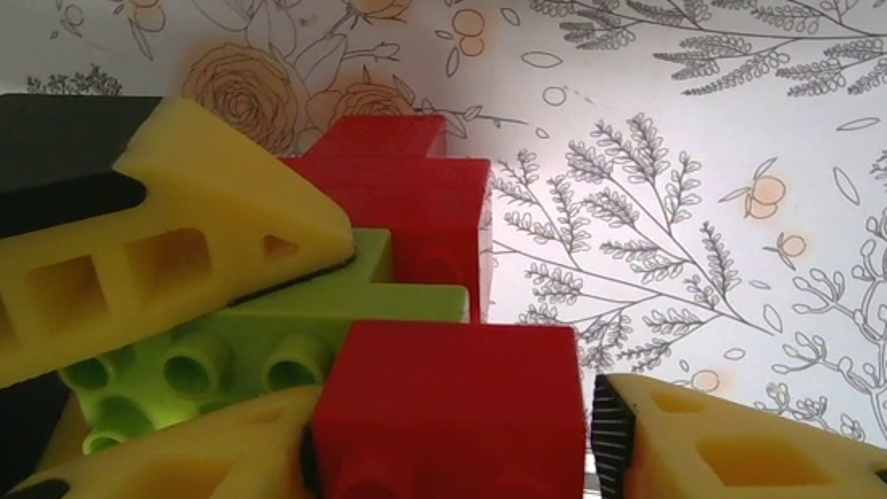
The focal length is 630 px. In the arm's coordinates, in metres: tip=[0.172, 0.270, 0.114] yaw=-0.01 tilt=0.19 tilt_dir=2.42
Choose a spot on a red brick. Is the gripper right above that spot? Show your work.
Red brick: pixel (446, 400)
Where the gripper would land: (466, 404)
Offset right in the picture: about 0.000 m
Offset up in the picture: about 0.013 m
Picture right, in the arm's axes = (cos(yaw), sin(yaw)) = (cos(-0.01), sin(-0.01)) = (1.000, -0.010)
Picture up, in the arm's axes = (-sin(yaw), cos(yaw)) = (0.010, 1.000)
Move = offset right * picture right + offset up * picture up = 0.000 * (1.000, -0.010) + 0.013 * (0.010, 1.000) = (0.000, 0.013) m
Goal = tip + move = (0.172, 0.270) + (0.000, 0.013) = (0.172, 0.283) m
Distance to move = sqrt(0.000^2 + 0.013^2) = 0.013 m
Lined up (within 0.02 m)? 0.013 < 0.02, so yes
